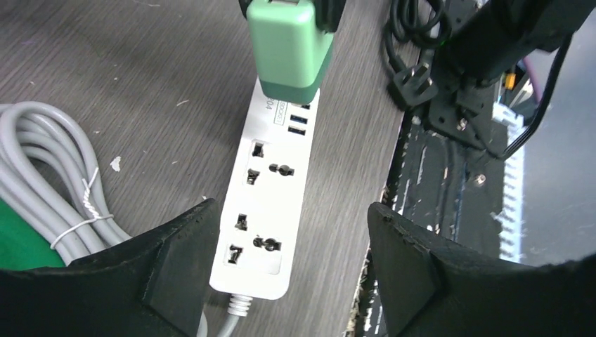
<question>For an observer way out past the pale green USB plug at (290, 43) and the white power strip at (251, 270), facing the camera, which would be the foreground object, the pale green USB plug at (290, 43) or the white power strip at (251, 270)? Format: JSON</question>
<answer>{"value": "the white power strip"}</answer>
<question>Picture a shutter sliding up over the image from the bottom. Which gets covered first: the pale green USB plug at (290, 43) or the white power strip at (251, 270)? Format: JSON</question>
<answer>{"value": "the white power strip"}</answer>
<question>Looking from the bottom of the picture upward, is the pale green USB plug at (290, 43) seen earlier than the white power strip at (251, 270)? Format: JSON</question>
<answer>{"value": "no"}</answer>
